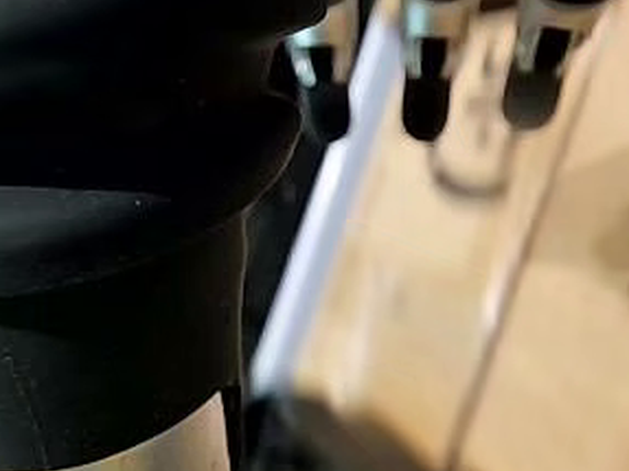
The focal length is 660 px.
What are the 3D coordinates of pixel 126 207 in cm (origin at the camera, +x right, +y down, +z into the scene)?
(-1.7, -0.3, 5.9)

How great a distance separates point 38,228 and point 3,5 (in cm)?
1.9

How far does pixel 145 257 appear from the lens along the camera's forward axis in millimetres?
63

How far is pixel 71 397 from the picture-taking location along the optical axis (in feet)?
0.230

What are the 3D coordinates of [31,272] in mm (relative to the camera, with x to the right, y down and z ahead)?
(-24, 3, 58)

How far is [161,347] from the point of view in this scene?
7.2 cm

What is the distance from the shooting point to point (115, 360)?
0.070m

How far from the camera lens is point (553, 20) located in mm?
144

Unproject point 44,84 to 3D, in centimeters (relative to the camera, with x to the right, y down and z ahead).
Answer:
(-2.0, -1.2, 5.0)

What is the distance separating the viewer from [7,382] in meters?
0.068

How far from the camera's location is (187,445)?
80 mm

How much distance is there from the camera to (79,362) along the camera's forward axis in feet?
0.225

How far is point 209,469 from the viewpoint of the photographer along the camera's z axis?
85 mm
